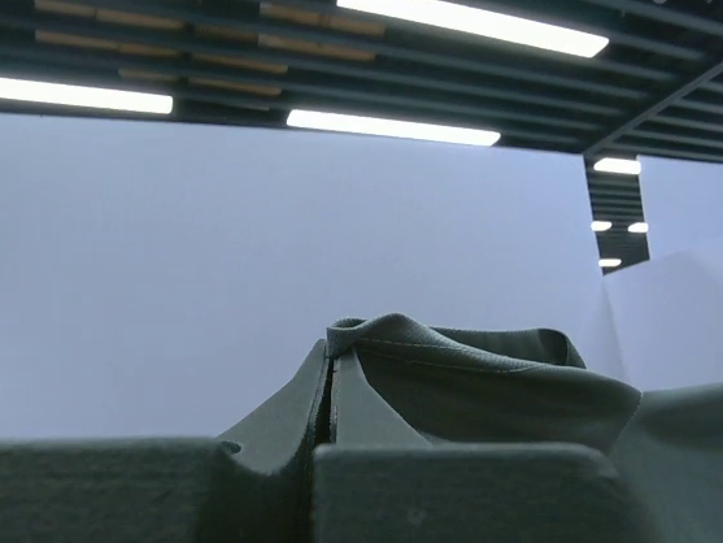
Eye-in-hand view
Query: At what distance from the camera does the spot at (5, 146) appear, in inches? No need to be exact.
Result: 30
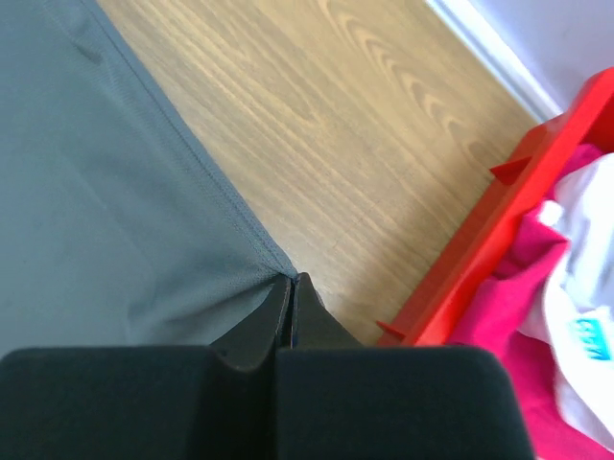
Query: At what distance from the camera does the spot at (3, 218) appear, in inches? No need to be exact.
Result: 9
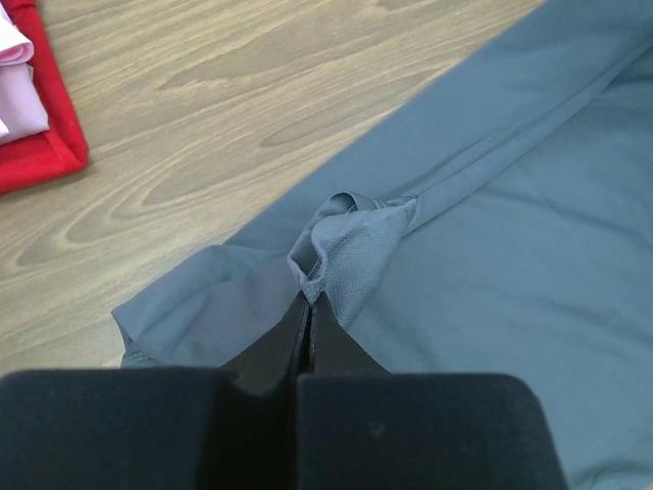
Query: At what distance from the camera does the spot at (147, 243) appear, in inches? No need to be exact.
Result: 11
